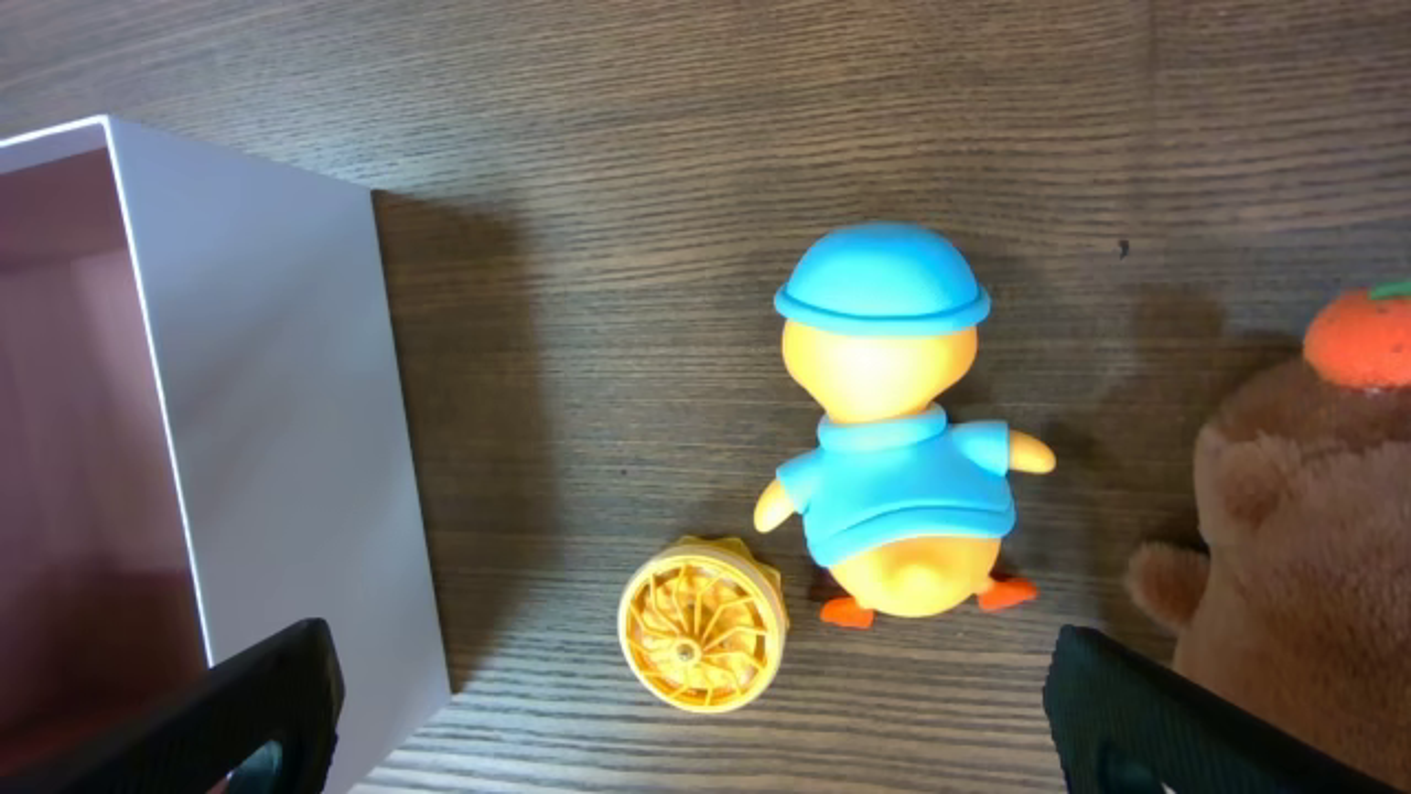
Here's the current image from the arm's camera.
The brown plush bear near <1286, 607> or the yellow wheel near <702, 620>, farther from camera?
the yellow wheel
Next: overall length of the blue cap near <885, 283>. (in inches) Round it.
2 inches
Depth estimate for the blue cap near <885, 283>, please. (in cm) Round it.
17 centimeters
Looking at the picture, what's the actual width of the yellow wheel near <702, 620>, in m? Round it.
0.05 meters
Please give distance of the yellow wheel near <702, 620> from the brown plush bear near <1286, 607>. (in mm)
140 millimeters
